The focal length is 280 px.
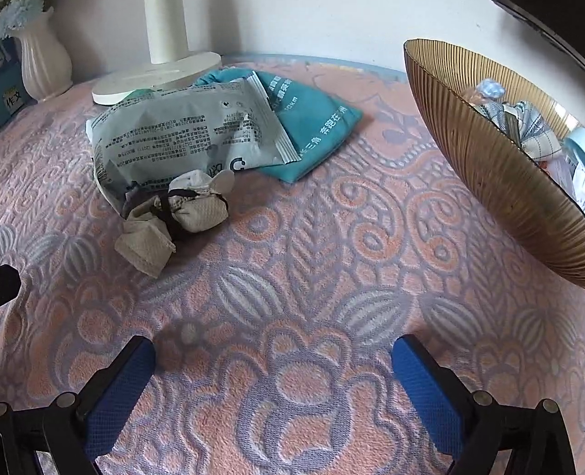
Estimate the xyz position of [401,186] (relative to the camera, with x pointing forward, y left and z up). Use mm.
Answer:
(166, -69, 33)

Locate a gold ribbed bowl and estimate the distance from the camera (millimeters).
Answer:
[496, 171], 102 millimeters

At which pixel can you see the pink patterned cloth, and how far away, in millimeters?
(269, 281), 125 millimeters

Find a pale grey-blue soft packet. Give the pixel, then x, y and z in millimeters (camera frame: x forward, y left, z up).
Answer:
[185,136], at (141, 58, 57)

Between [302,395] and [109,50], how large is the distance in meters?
0.54

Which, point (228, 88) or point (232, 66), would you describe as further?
point (232, 66)

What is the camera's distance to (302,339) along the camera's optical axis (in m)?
0.11

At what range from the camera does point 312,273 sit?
0.13 meters

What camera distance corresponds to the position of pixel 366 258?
0.440 feet

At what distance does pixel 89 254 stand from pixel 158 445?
10.7cm

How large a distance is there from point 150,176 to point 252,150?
0.06 meters

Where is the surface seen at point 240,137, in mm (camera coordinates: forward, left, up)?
(156, 29, 59)

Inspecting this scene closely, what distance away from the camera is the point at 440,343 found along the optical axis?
4.30 inches

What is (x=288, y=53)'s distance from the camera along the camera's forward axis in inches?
13.49

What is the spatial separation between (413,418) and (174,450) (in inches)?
3.78

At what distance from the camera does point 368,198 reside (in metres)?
0.16

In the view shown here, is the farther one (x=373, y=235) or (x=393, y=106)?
(x=393, y=106)

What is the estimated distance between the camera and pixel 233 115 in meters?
0.15

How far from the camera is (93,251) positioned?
0.420 ft

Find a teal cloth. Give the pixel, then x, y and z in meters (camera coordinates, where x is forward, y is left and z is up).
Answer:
[309, 121], at (0.184, -0.012, 0.080)

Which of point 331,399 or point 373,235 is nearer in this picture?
point 331,399
